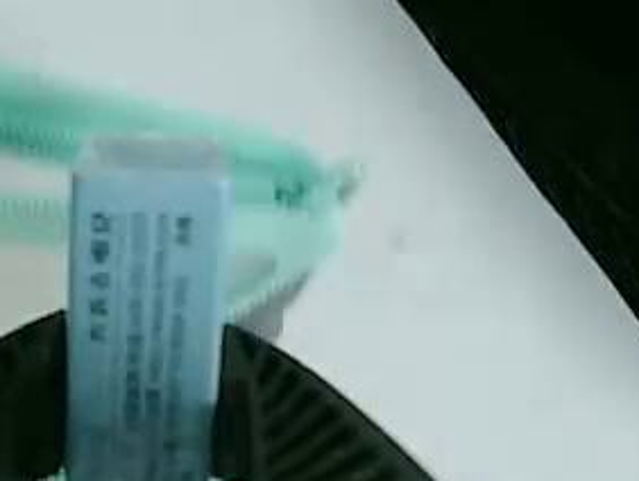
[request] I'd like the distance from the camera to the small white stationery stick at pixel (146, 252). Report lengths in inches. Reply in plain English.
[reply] In camera coordinates, the small white stationery stick at pixel (146, 252) has a depth of 4.5 inches.
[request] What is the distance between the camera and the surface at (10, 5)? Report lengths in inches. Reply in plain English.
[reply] In this image, the depth of the surface at (10, 5) is roughly 16.5 inches.
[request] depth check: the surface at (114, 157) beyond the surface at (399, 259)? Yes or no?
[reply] no
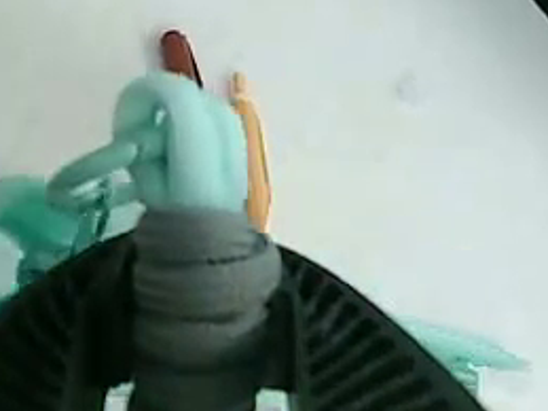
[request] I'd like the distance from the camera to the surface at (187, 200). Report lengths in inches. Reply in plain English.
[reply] In camera coordinates, the surface at (187, 200) has a depth of 5.1 inches.
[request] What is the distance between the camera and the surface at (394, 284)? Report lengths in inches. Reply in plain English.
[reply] In this image, the depth of the surface at (394, 284) is roughly 16.5 inches.
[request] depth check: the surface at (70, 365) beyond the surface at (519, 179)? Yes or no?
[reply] no
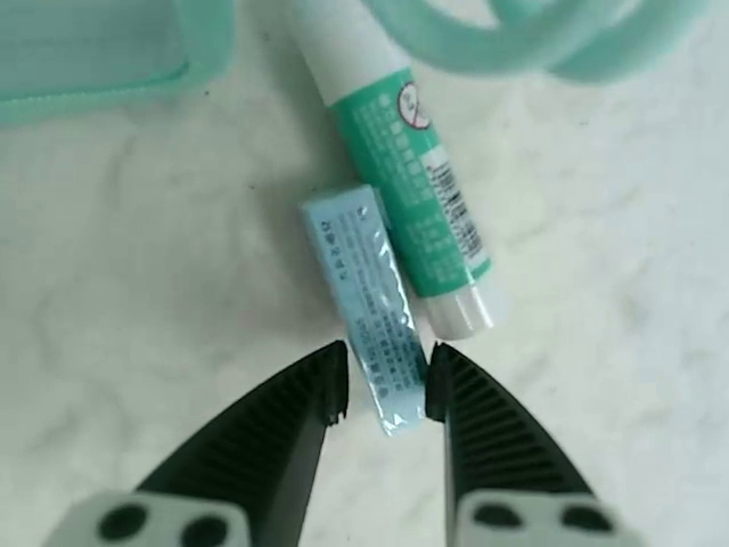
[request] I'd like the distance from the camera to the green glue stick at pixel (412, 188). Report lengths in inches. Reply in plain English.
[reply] In camera coordinates, the green glue stick at pixel (412, 188) has a depth of 5.0 inches.
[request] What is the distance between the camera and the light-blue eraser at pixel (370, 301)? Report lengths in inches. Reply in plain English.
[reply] In this image, the depth of the light-blue eraser at pixel (370, 301) is roughly 5.0 inches.
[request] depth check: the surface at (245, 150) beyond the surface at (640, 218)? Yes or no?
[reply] no
